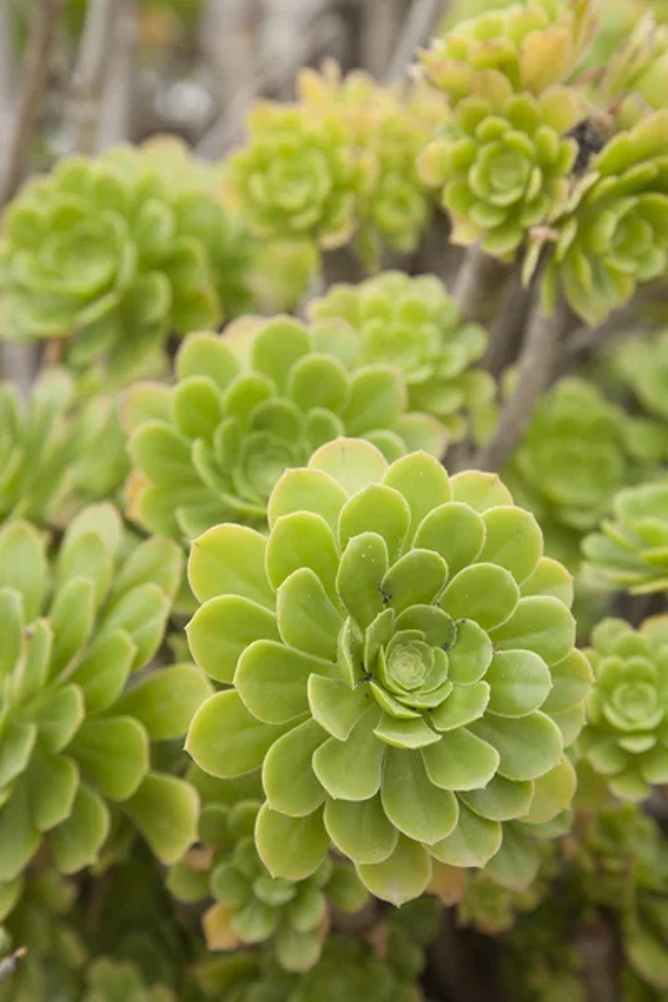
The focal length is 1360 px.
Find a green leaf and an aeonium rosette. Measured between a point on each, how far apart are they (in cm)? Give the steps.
Green leaf: pixel (229, 737), depth ≈ 46.4 cm
Aeonium rosette: pixel (391, 670), depth ≈ 46.1 cm
Offset across the image ≈ 6.0 cm
Depth offset = 46.4 − 46.1 = 0.3 cm
Total distance = √(offset across the image² + depth offset²) = √(6.0² + 0.3²) = 6.0 cm
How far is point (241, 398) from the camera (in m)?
0.562
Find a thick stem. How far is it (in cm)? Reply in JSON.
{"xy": [526, 383], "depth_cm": 61.0}
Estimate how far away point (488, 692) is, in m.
0.445
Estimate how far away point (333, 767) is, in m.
0.449
